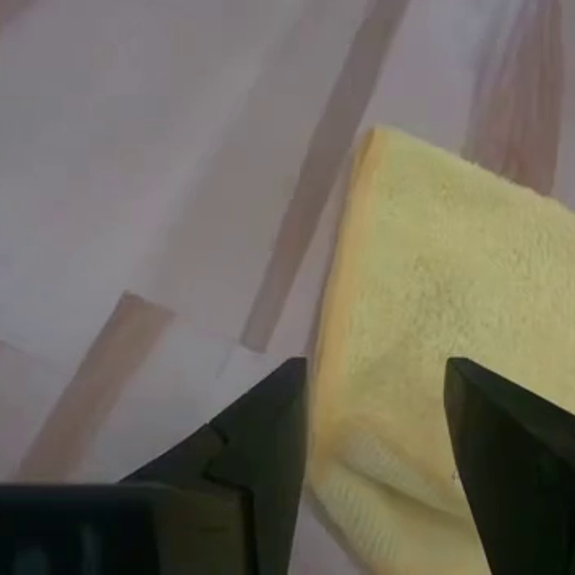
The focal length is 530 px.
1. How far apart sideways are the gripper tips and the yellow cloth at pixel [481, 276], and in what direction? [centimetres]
Something like 4.7cm right.
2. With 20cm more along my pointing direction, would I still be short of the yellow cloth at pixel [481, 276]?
No.
